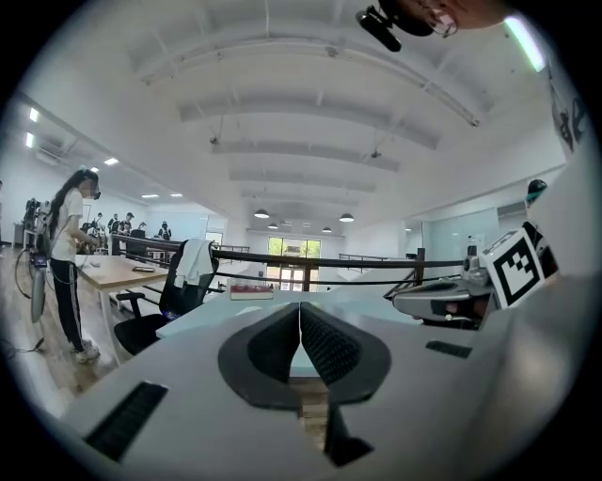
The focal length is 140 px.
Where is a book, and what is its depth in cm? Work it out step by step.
Location: (239, 293)
Endpoints: (230, 292), (272, 291)
Span in the image = √((272 − 230)² + (292 − 291)²) = 42 px
Real span ≈ 26.7 cm
Depth = focal length × real span / span in the image = 140 × 26.7 / 42 = 89.0 cm
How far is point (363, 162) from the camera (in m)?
3.681
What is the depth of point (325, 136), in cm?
302.1
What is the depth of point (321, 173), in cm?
465.2
